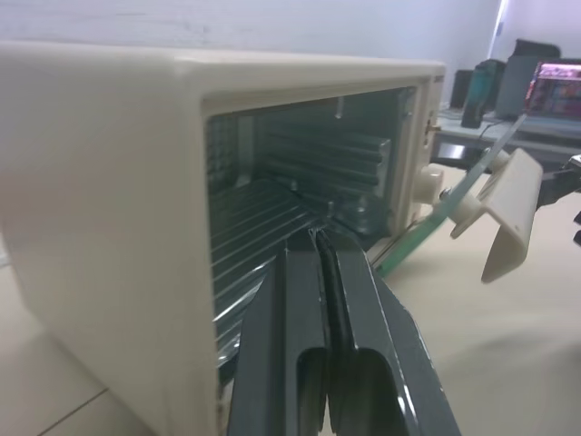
### What's the distance to point (212, 95) from the camera position?
Options: 2.4 in | 4.2 in | 1.4 in | 0.8 in
4.2 in

### Guess how far point (563, 180) is from the lens.
Options: 36.1 in | 20.8 in | 12.0 in
12.0 in

### Find the depth of point (363, 267).
Options: 2.9 in | 4.2 in
2.9 in

### depth from camera for point (255, 104)
Options: 2.7 in | 4.9 in
4.9 in

